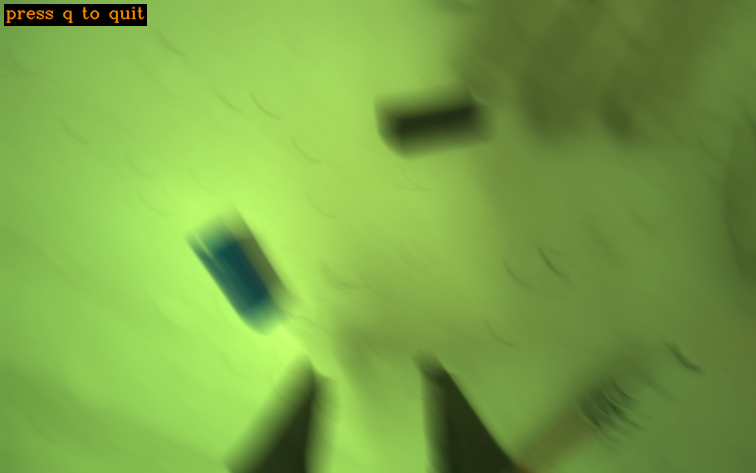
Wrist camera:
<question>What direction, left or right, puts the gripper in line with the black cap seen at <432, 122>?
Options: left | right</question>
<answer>right</answer>
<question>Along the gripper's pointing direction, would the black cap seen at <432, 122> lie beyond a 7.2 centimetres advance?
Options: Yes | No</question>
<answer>No</answer>
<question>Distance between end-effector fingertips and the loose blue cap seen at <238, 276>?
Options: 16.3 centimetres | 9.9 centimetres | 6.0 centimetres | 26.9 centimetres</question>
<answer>6.0 centimetres</answer>
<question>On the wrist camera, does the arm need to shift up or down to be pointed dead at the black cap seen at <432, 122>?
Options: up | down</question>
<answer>up</answer>
